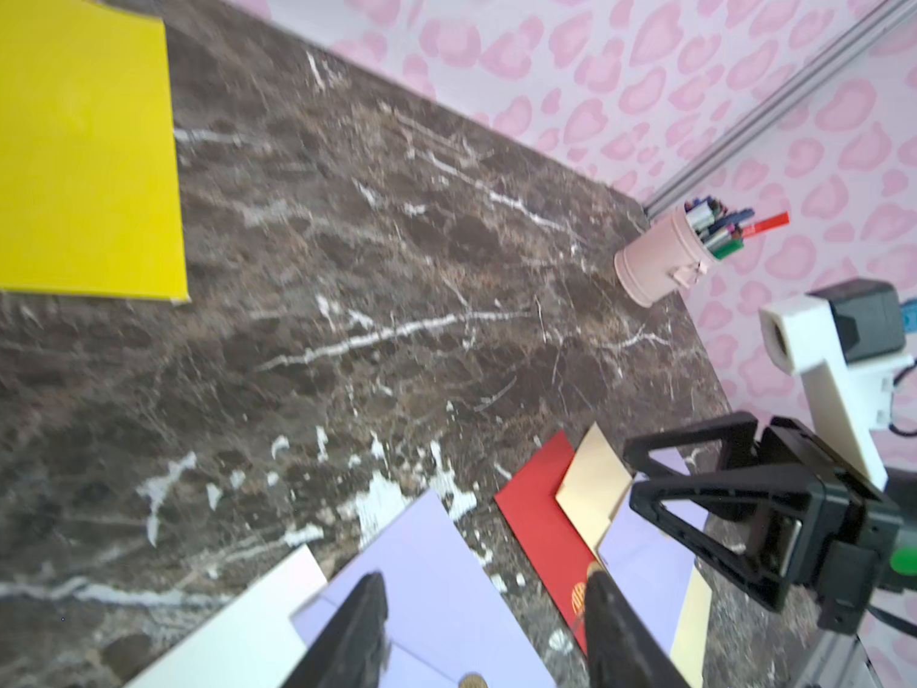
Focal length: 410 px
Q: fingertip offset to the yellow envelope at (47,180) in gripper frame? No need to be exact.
left: 9 inches, then up: 3 inches, then forward: 7 inches
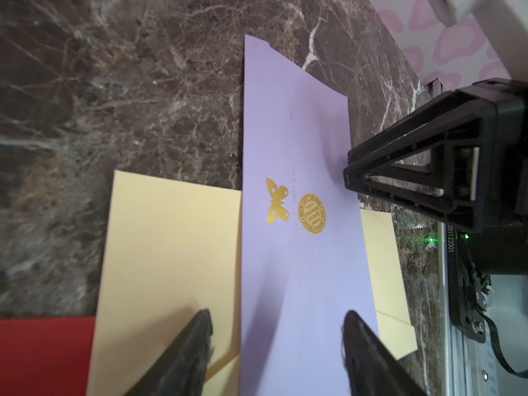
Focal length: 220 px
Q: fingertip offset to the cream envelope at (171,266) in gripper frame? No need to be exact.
left: 2 inches, then up: 1 inch, then forward: 0 inches
